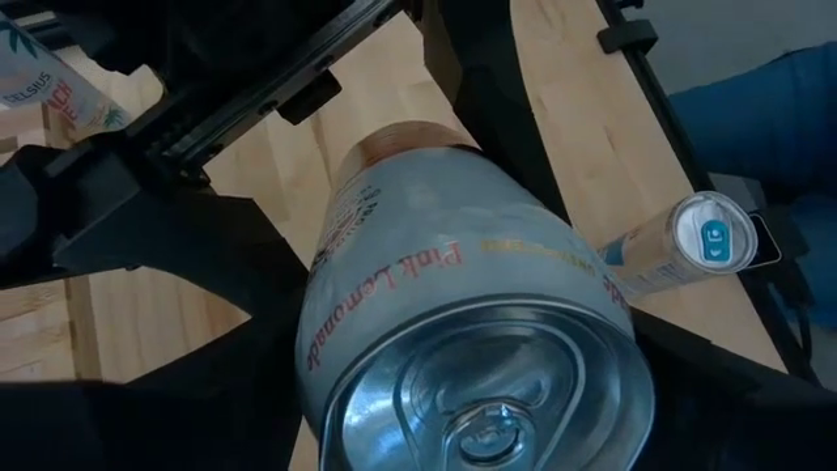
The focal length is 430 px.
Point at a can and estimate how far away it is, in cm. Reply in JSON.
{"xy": [472, 368], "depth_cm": 6.8}
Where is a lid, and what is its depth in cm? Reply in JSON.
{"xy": [506, 386], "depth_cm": 7.0}
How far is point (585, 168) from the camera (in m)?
0.42
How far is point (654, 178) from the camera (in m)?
0.42
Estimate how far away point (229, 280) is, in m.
0.12
